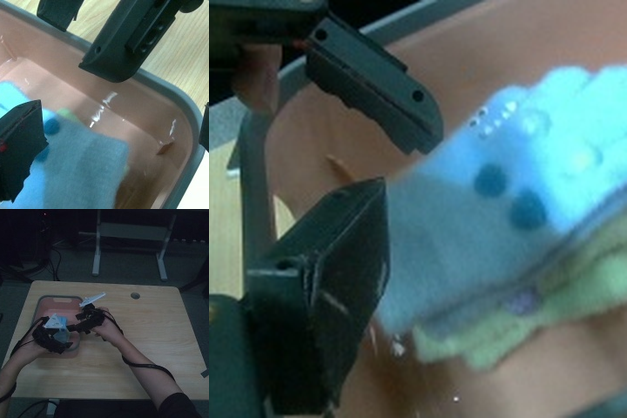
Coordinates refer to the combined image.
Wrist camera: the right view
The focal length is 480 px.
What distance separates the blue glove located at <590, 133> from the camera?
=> ~162 mm.
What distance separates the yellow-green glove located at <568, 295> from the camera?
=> ~173 mm.
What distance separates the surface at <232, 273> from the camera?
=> ~299 mm.
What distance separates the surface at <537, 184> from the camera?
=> ~159 mm.
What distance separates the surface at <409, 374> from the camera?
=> ~218 mm.
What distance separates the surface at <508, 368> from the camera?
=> ~202 mm.
